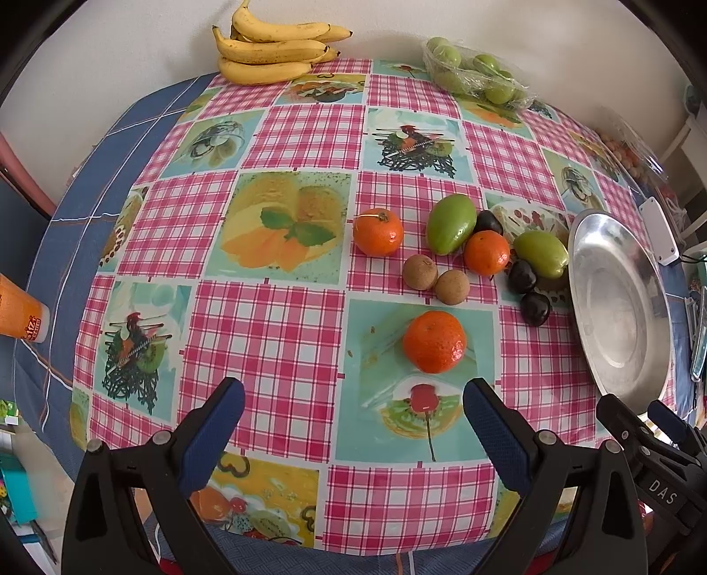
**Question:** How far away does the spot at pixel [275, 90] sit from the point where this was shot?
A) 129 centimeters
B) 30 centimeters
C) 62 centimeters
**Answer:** B) 30 centimeters

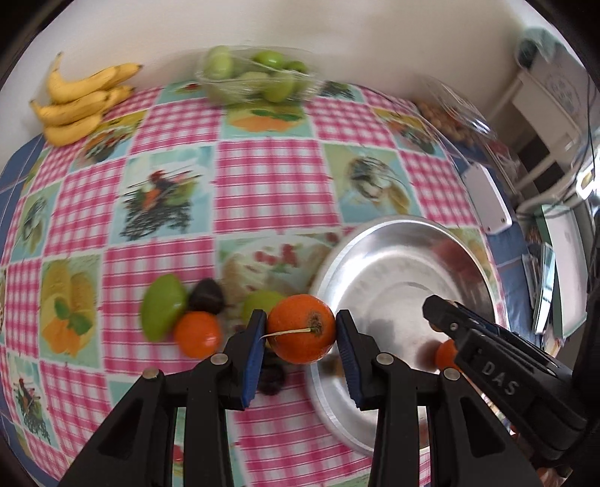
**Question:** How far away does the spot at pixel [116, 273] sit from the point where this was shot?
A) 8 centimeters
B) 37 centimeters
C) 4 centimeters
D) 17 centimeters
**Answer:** D) 17 centimeters

